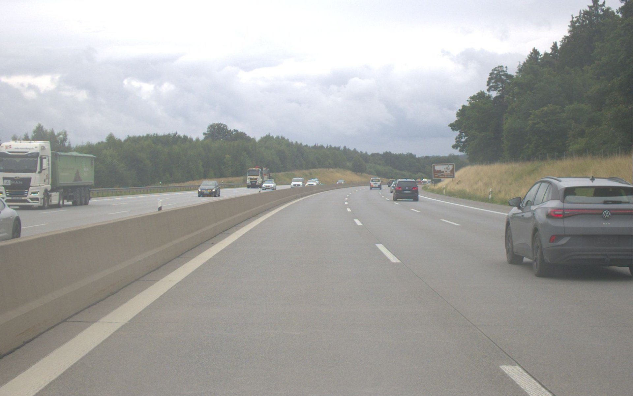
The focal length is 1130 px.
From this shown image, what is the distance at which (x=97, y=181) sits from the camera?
73.6m

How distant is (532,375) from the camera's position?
895cm

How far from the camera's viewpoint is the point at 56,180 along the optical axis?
6358 centimetres

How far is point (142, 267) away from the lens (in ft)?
55.0

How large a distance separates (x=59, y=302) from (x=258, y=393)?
4011mm

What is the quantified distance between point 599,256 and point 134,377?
884 cm

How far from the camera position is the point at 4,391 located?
8.05 meters

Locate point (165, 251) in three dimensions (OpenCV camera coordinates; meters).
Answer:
(-2.55, 0.98, 19.41)

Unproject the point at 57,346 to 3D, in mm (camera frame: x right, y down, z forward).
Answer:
(-2313, 1356, 10160)

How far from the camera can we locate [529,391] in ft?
27.0

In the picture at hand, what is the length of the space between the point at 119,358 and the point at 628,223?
28.3 feet

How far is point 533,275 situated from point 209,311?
7.22 meters

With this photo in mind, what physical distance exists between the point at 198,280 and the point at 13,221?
12.5 meters

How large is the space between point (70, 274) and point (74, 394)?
14.6ft

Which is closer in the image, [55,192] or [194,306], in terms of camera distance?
[194,306]

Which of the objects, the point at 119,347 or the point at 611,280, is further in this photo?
the point at 611,280

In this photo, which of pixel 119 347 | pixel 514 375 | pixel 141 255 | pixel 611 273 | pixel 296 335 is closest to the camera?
pixel 514 375

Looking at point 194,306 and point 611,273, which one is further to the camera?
point 611,273

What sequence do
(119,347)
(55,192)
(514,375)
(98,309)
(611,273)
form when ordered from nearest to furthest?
(514,375)
(119,347)
(98,309)
(611,273)
(55,192)

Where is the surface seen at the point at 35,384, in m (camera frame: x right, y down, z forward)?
(-2.05, 1.39, 8.31)

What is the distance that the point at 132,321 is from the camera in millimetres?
11964

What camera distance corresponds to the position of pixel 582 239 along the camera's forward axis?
15850 millimetres

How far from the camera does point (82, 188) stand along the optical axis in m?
70.8
